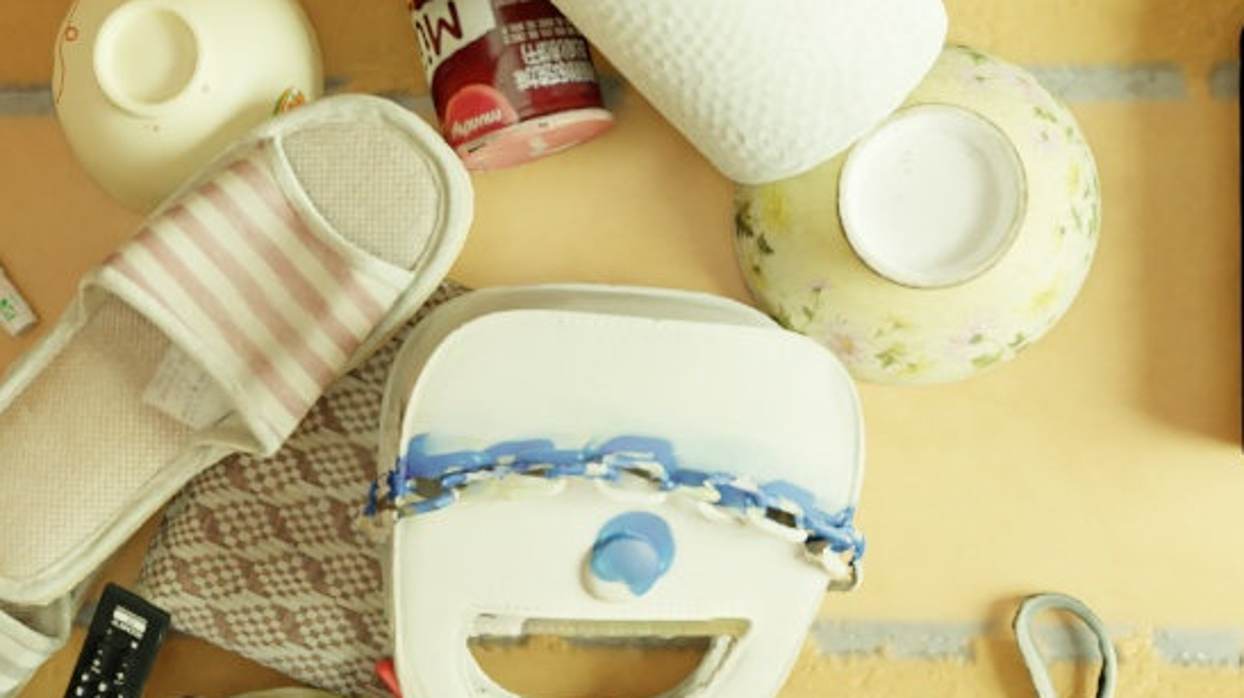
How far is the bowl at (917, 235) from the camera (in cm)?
82.6
